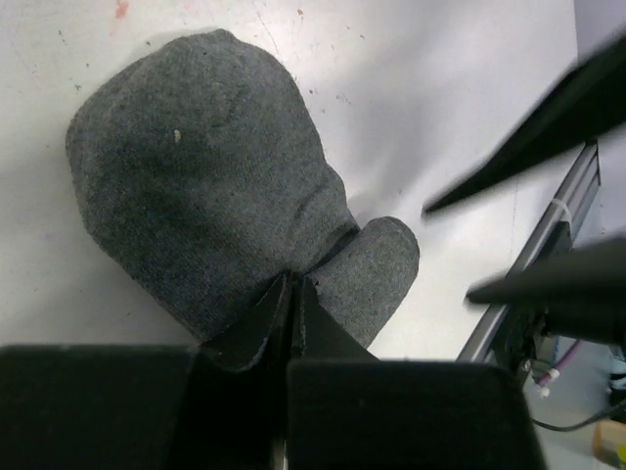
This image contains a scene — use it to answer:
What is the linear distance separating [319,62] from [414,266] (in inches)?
3.87

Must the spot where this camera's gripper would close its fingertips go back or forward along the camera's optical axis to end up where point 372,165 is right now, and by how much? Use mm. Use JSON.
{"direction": "forward", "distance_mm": 45}

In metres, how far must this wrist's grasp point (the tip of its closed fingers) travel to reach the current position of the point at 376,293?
0.033

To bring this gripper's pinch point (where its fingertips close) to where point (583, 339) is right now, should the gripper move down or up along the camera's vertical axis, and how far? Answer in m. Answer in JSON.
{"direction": "down", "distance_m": 0.074}

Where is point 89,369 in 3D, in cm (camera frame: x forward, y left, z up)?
(3.2, 1.9, -1.1)

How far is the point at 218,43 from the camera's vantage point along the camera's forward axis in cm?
12.2

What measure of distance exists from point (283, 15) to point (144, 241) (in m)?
0.104

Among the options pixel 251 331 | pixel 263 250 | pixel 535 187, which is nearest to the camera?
pixel 251 331

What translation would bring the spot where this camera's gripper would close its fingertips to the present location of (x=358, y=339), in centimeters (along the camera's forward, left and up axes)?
(0.4, -2.5, -2.3)

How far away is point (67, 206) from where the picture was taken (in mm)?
105

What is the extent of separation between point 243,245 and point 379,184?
3.68 inches

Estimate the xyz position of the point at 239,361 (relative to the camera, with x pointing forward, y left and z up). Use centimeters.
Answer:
(6.8, 1.3, -2.2)

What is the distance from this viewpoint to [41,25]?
0.098 m

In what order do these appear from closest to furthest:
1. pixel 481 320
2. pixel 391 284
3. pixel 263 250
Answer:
pixel 263 250, pixel 391 284, pixel 481 320

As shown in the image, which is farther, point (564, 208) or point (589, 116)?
point (564, 208)

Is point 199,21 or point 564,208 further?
point 564,208

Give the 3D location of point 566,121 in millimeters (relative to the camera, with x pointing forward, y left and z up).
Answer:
(96, -65, 29)

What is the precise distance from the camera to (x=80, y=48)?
4.11 inches

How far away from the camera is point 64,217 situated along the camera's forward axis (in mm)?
104

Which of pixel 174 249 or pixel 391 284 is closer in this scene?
pixel 174 249

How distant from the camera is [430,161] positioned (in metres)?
0.232

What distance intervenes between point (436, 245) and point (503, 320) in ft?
0.424

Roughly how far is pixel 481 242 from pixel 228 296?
0.222m

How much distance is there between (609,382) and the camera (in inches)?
27.10

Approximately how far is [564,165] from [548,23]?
15.6cm

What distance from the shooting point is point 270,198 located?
0.140 meters

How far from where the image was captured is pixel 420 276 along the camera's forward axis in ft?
0.758
